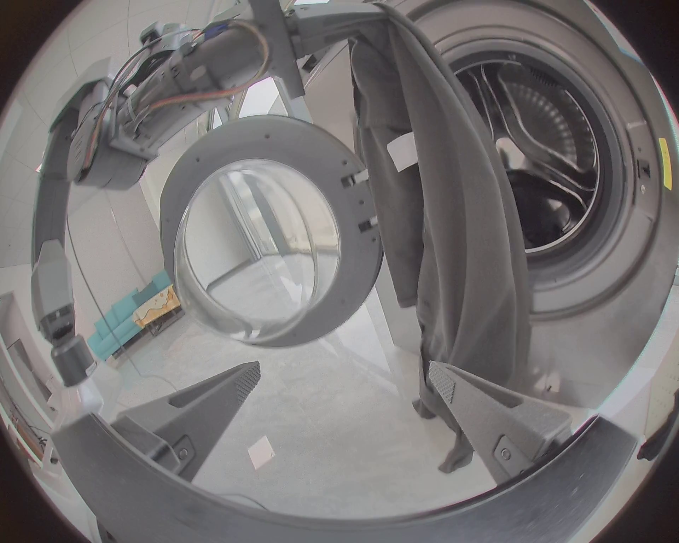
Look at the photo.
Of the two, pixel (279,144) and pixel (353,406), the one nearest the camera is pixel (279,144).
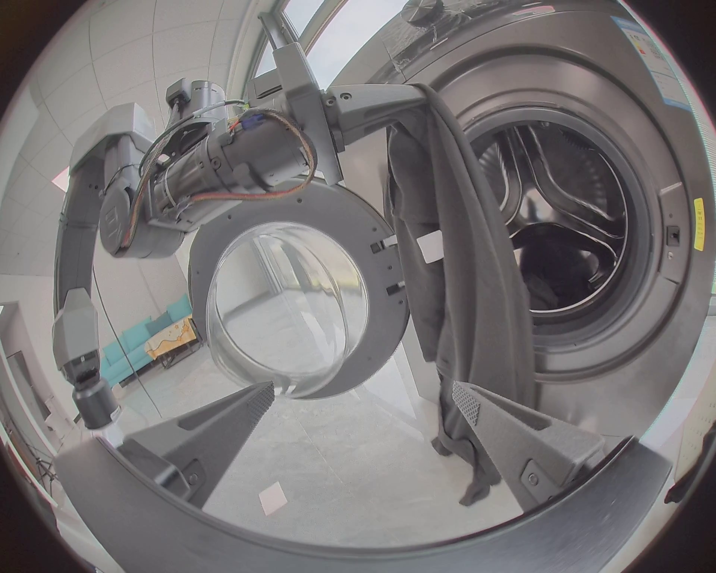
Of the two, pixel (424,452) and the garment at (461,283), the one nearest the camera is the garment at (461,283).
